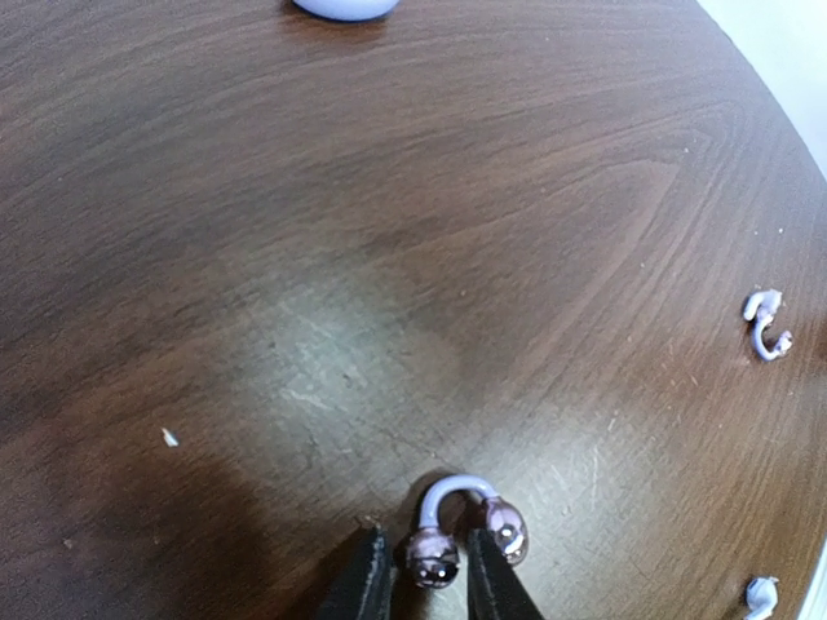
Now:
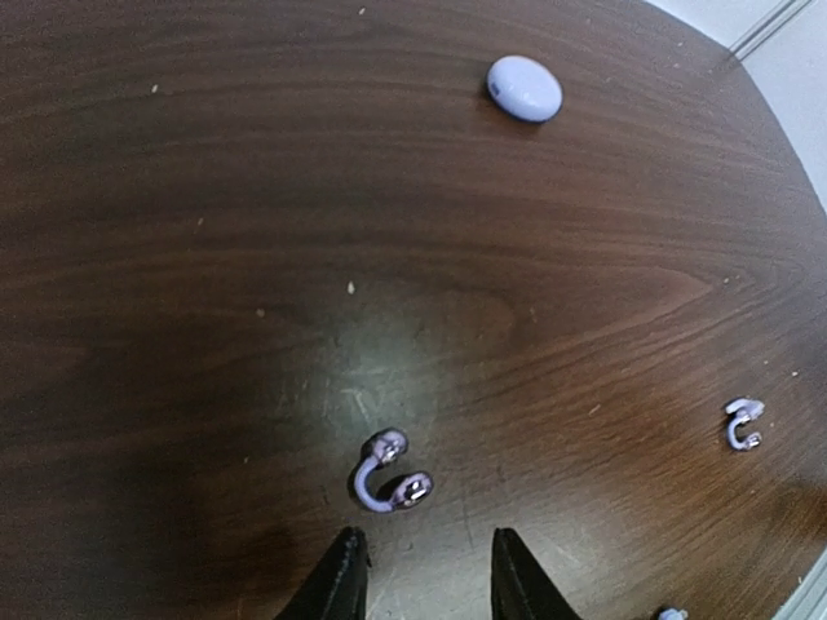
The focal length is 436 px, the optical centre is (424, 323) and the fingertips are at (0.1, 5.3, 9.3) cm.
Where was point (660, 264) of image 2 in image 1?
[614, 160]
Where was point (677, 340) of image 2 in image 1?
[671, 257]
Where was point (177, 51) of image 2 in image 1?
out of view
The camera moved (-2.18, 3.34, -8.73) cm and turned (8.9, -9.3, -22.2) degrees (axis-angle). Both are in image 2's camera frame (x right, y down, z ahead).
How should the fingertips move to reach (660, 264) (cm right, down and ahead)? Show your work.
In image 1: (614, 160)
Lens distortion: too large to triangulate
Estimated depth ≈ 25.4 cm
Right of the camera ≈ 15.4 cm
Down from the camera ≈ -3.8 cm
Offset = (right, down, depth) − fingertips = (15.4, -3.8, 25.4) − (0.1, 5.3, 9.3) = (15.3, -9.1, 16.1) cm
Between the fingers? no
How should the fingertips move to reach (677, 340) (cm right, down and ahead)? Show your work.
In image 1: (671, 257)
Lens distortion: noticeable, but triangulation still works here
Without the rotation = (671, 257) rotated by (-8.9, 9.3, 22.2) degrees = (769, 445)
Shift in y = 445 − 340 = 105 px
Pixels from centre = 445 − 323 = 122 px
Depth = (focal length × move down − pixels from centre × move ahead) ÷ shift = (436 × 3.34 − 122 × (-8.73)) ÷ 105 = (1456.24 − (-1065.06)) ÷ 105 = 2521.3 ÷ 105 = 24.0 cm
Right of the camera ≈ 15.7 cm
Down from the camera ≈ 1.1 cm
Offset = (right, down, depth) − fingertips = (15.7, 1.1, 24.0) − (0.1, 5.3, 9.3) = (15.6, -4.2, 14.7) cm
Between the fingers? no
